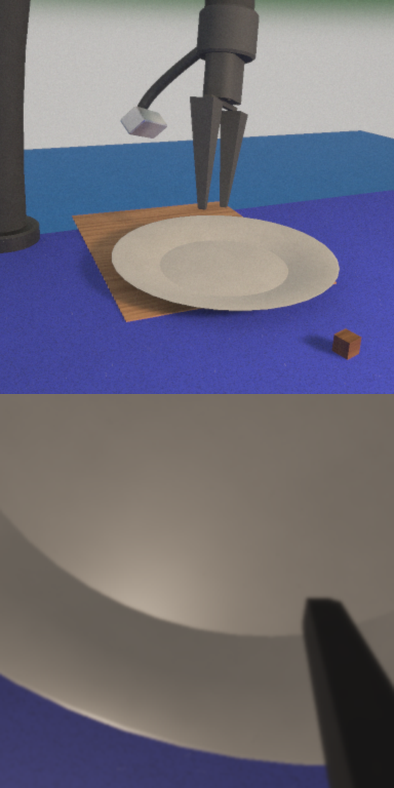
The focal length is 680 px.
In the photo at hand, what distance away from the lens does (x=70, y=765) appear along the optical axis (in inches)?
14.42

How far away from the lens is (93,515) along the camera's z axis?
213 millimetres

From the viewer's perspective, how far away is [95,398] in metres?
0.179

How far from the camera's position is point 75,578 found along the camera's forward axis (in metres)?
0.238

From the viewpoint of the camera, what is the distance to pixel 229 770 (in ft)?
1.078

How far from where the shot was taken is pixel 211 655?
24.8 centimetres
